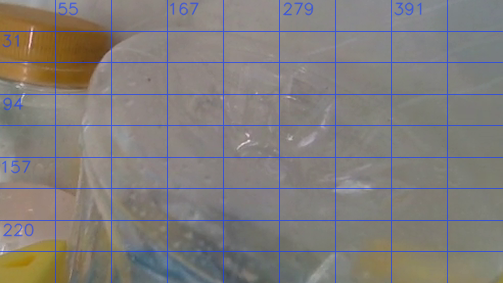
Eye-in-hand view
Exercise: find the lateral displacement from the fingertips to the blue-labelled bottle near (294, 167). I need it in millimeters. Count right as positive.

+20

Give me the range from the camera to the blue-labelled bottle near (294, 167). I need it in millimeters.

101

